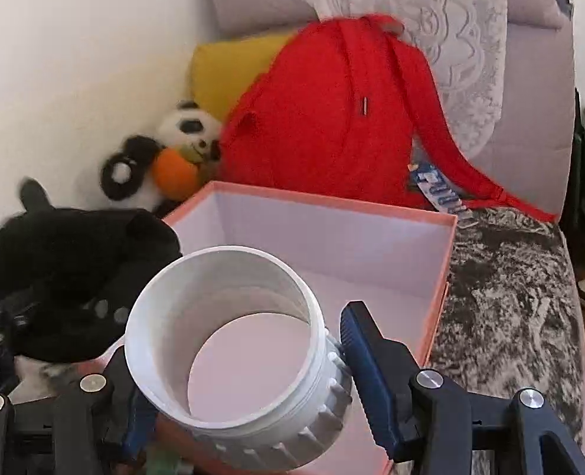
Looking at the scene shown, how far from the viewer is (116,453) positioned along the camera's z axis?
60 mm

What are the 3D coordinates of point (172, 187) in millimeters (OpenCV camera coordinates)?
(-207, -85, 600)

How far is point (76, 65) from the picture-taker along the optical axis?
57.2 cm

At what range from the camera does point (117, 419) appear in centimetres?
6.6

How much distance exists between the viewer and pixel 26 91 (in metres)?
0.50

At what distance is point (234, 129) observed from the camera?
0.58 m

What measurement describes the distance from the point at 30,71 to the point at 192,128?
0.35 m

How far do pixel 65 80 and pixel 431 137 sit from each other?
72.8 centimetres

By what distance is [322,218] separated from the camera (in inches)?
17.83

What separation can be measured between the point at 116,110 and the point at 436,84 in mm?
680

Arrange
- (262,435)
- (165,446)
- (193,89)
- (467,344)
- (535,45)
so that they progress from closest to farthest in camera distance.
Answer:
(262,435), (165,446), (467,344), (535,45), (193,89)

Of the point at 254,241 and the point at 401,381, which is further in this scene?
the point at 254,241

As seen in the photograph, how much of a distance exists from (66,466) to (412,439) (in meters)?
0.07

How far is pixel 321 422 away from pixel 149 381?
45mm

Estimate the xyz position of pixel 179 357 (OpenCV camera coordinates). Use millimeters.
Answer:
(-36, 39, 109)

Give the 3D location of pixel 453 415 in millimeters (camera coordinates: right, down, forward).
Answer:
(35, 38, 65)

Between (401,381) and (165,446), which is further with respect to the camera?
(165,446)

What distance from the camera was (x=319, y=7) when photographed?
0.66m

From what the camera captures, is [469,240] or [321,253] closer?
[321,253]

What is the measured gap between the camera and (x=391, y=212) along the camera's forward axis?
1.327ft

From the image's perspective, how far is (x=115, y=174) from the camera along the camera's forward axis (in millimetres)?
574

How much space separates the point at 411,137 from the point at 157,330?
0.64m

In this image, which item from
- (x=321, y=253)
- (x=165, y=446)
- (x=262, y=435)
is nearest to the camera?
(x=262, y=435)
